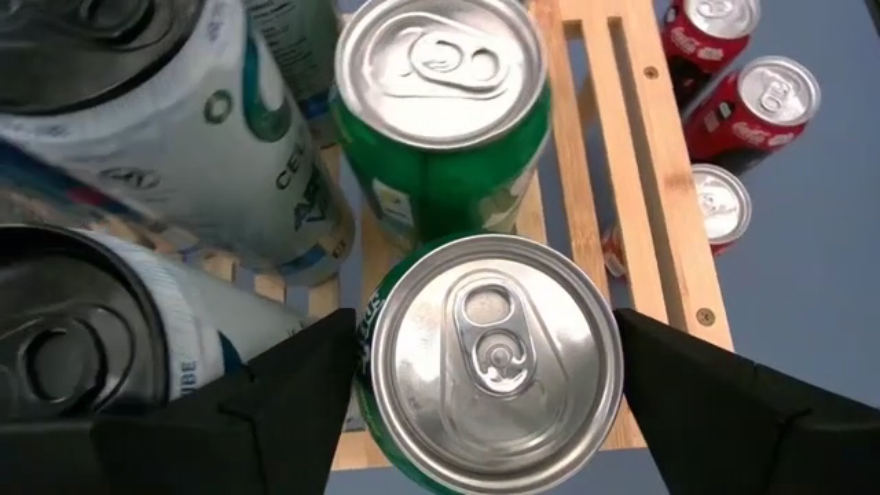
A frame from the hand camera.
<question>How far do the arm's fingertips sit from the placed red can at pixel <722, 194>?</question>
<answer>251 millimetres</answer>
